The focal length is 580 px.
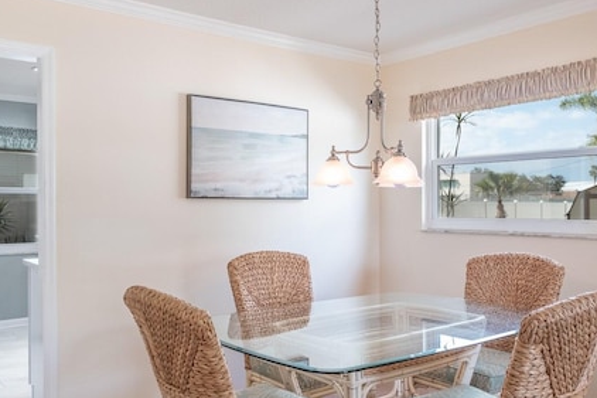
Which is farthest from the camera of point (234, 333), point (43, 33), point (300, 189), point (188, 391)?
point (300, 189)

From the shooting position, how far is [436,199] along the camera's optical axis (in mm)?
4179

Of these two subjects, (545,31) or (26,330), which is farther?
(26,330)

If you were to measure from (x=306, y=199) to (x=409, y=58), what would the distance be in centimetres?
128

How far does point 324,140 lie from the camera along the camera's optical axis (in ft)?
13.6

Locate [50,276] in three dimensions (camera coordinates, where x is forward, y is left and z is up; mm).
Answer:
(2947, 1284, -402)

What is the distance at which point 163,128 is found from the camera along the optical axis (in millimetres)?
3364

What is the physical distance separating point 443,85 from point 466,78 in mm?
185

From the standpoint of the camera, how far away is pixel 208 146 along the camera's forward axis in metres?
3.51

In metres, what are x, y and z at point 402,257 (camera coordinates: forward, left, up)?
(4.27, -0.76, -0.43)

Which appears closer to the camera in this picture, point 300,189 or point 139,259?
point 139,259

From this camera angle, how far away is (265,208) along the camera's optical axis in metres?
3.81

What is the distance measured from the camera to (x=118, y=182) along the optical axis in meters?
3.18

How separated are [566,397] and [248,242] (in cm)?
224

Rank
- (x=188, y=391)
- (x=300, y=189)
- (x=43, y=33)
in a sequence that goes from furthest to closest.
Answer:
(x=300, y=189) → (x=43, y=33) → (x=188, y=391)

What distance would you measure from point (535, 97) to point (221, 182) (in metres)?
1.92

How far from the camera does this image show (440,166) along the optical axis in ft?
13.7

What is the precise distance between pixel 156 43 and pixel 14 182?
3.43 metres

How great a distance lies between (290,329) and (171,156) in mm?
1438

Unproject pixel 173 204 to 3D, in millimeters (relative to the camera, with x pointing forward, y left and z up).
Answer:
(3398, 742, -33)

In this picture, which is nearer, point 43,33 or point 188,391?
point 188,391

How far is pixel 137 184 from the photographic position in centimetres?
325

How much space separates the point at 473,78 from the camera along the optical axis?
3.81m
